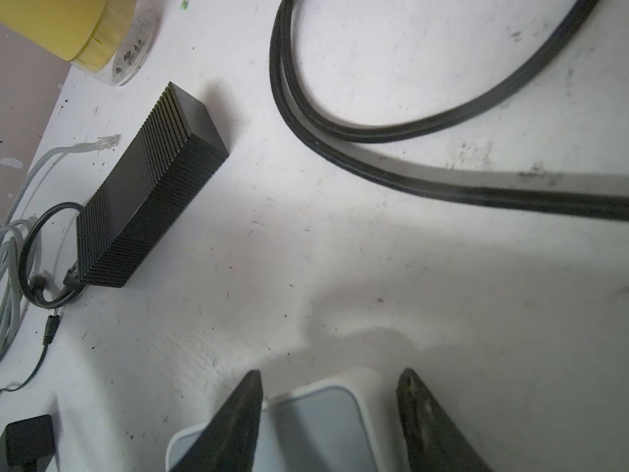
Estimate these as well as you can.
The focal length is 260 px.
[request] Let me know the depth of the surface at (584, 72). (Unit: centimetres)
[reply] Around 8.5 centimetres
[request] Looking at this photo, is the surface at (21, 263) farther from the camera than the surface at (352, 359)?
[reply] Yes
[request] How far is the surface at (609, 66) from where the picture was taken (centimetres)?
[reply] Around 8.1 centimetres
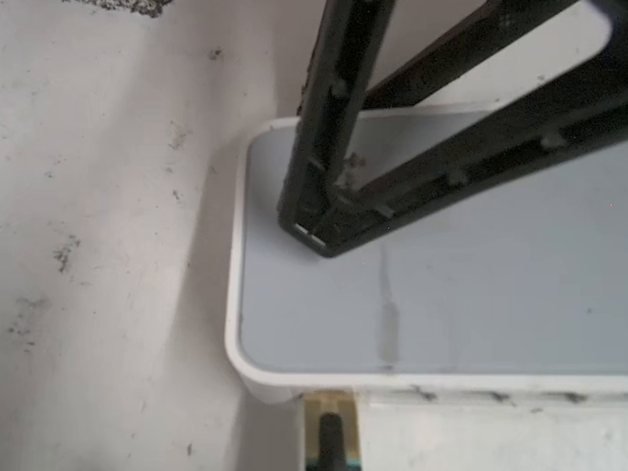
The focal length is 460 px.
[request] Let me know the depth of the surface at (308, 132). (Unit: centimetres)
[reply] Around 8.6 centimetres
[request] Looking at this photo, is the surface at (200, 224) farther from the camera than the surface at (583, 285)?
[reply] Yes
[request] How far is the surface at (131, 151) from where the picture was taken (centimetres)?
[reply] Around 15.3 centimetres
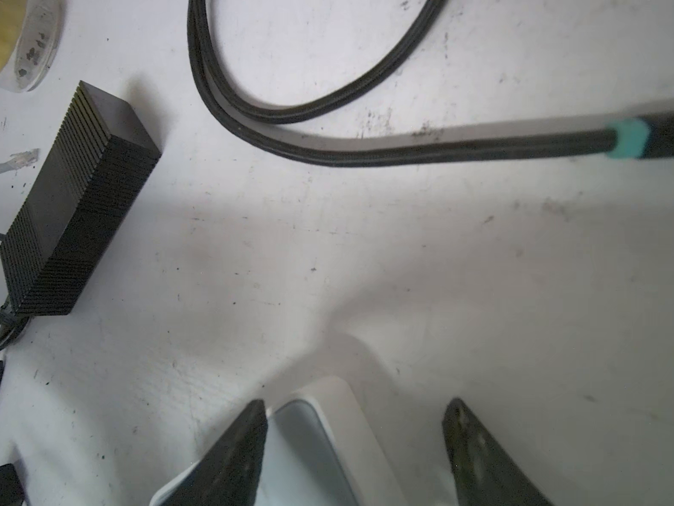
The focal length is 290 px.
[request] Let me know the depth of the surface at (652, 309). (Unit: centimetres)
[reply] Around 7.3 centimetres
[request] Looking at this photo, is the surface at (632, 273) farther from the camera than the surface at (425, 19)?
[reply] No
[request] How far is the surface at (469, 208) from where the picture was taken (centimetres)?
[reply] Around 9.9 centimetres
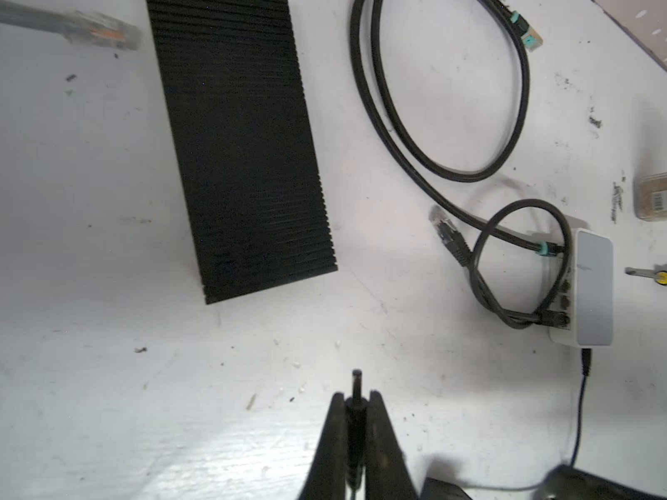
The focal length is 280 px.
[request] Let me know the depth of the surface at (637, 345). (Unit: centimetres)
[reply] Around 31.5 centimetres
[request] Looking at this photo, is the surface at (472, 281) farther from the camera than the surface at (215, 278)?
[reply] Yes
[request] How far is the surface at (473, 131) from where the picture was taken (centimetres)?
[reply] Around 23.1 centimetres
